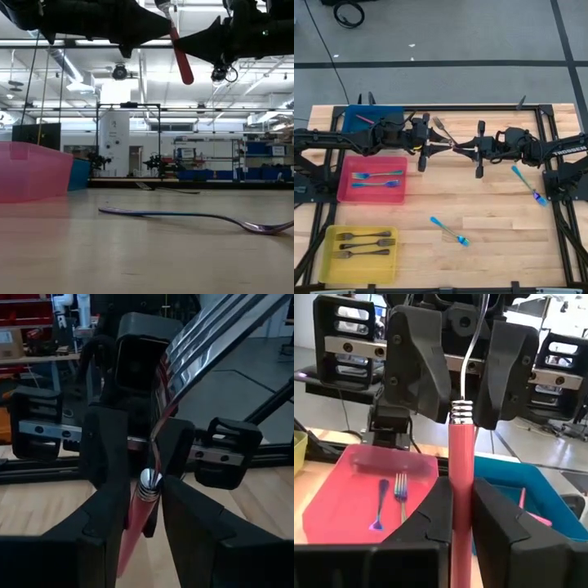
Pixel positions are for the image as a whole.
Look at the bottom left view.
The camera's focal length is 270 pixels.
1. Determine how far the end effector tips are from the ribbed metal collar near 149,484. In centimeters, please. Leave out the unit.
0.4
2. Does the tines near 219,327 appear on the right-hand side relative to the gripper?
yes
